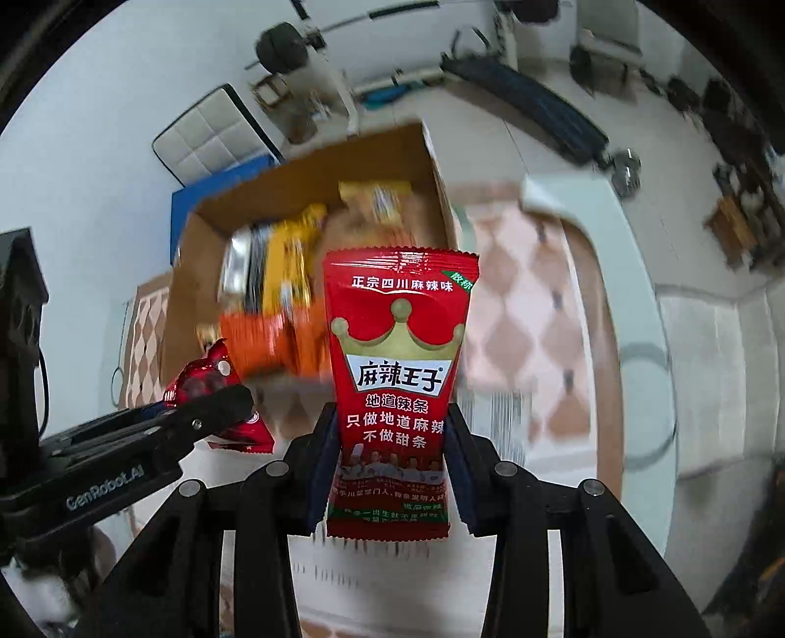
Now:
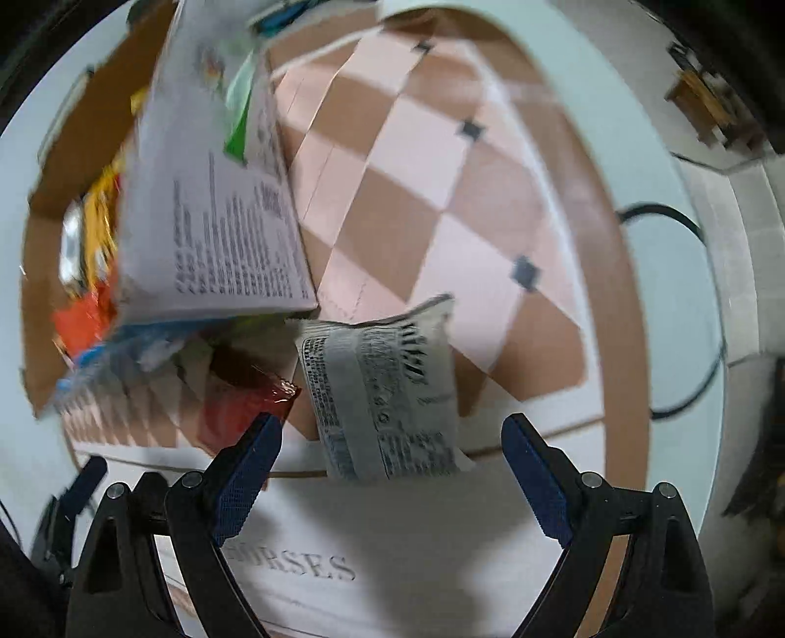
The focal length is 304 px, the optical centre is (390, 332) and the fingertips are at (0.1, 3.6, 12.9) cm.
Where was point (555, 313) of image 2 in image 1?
[579, 403]
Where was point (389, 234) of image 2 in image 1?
[508, 348]
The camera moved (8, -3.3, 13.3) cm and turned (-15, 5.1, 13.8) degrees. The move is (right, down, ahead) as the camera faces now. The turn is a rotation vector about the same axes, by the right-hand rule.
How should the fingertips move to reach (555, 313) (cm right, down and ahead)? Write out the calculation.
In image 1: (579, 403)
Lens distortion: too large to triangulate
Estimated depth ≈ 12.7 cm
Right of the camera ≈ 7.7 cm
Down from the camera ≈ -0.9 cm
Offset = (right, down, depth) - fingertips = (7.7, -0.9, 12.7) - (0.1, 3.6, 12.9) = (7.6, -4.5, -0.2) cm
Would closing now pinch that exact spot? no
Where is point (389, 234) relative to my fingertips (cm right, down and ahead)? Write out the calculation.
In image 1: (508, 348)
Lens distortion: too large to triangulate
Estimated depth ≈ 14.3 cm
Right of the camera ≈ -0.1 cm
Down from the camera ≈ -4.8 cm
Offset = (right, down, depth) - fingertips = (-0.1, -4.8, 14.3) - (0.1, 3.6, 12.9) = (-0.2, -8.4, 1.4) cm
Would closing now pinch that exact spot? no
